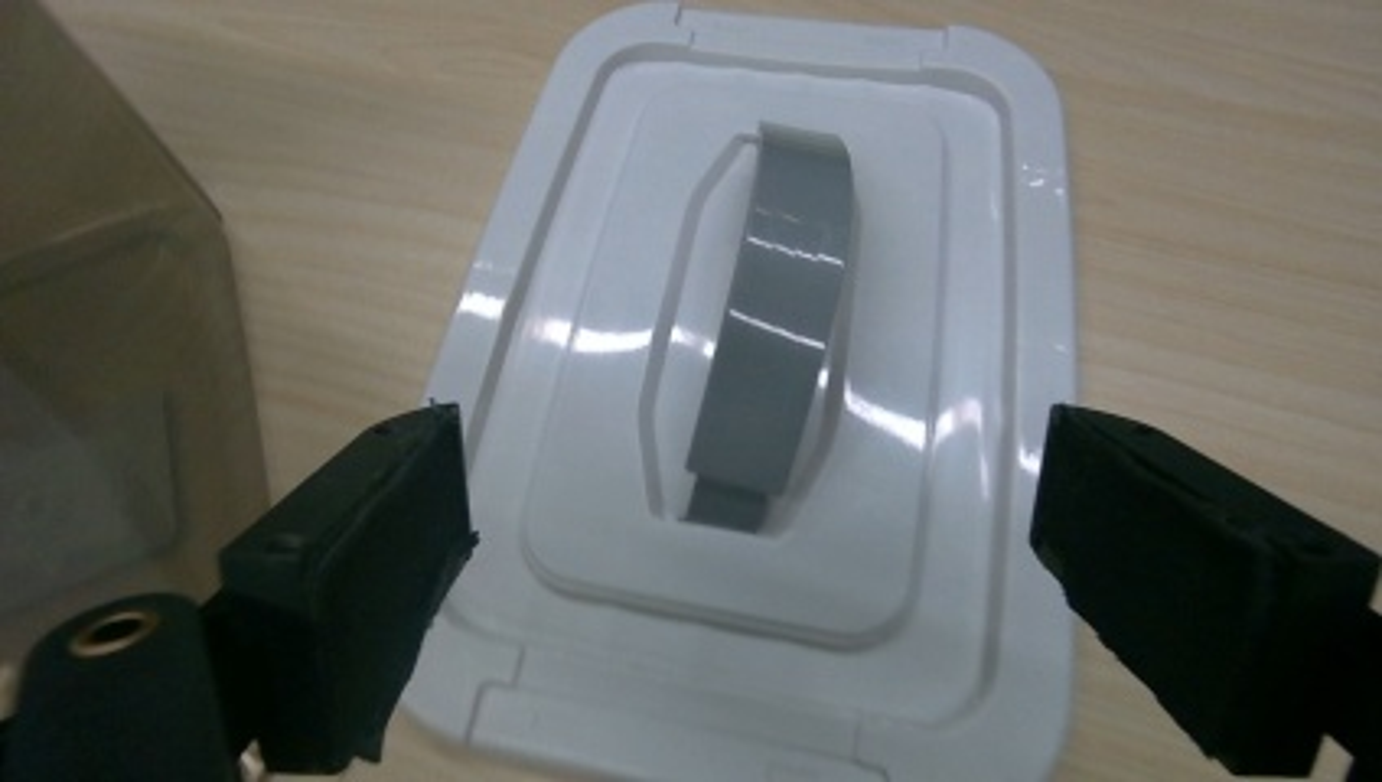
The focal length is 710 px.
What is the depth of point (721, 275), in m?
0.213
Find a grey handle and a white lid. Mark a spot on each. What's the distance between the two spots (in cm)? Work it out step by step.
Grey handle: at (777, 343), depth ≈ 16.0 cm
White lid: at (911, 210), depth ≈ 22.1 cm
Difference in the image plane ≈ 6.7 cm
Depth difference = 22.1 - 16.0 = 6.1 cm
Total distance = √(difference in the image plane² + depth difference²) = √(6.7² + 6.1²) = 9.1 cm
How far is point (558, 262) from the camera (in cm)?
21.5
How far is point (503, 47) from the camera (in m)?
0.264
